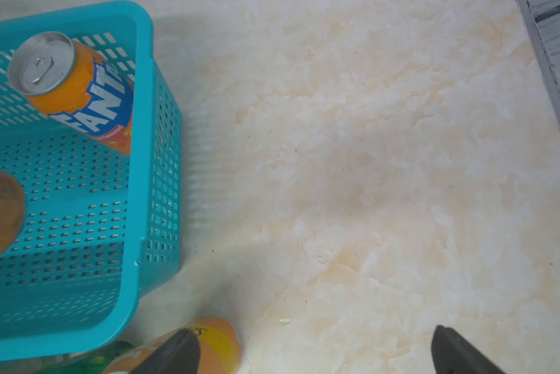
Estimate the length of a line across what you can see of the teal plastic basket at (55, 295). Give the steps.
Actual span ~ 26.3 cm
Edges: (74, 8), (74, 351)
Span in the image = 351 - 8 = 343 px
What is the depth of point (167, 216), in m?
0.232
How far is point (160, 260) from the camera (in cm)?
21.2
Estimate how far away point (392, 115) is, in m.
0.284
